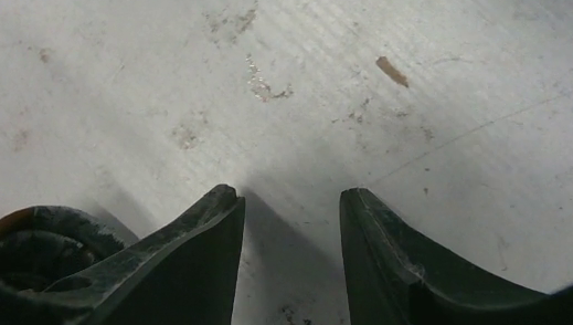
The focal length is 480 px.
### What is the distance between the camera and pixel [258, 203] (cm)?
The depth is 15.9 centimetres.

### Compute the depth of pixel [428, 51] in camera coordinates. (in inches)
5.7 inches.

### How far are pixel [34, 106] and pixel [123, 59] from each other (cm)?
Best guess: 3.9 centimetres.

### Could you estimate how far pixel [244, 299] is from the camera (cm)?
The depth is 16.2 centimetres.

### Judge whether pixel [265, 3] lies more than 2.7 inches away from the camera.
Yes.

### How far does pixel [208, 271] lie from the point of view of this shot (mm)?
Around 100 millimetres.

